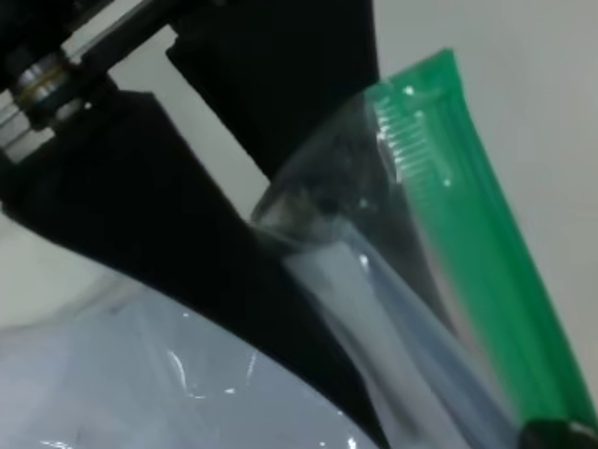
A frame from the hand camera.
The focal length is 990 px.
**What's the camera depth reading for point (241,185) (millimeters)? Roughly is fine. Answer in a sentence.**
It's 311 mm away.

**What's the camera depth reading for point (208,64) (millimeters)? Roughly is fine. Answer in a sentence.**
It's 142 mm away.

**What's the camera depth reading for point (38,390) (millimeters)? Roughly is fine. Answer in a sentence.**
It's 287 mm away.

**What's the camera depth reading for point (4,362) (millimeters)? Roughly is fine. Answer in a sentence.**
It's 294 mm away.

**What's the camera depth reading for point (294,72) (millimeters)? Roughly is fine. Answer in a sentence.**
It's 145 mm away.

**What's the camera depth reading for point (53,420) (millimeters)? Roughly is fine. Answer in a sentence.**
It's 283 mm away.

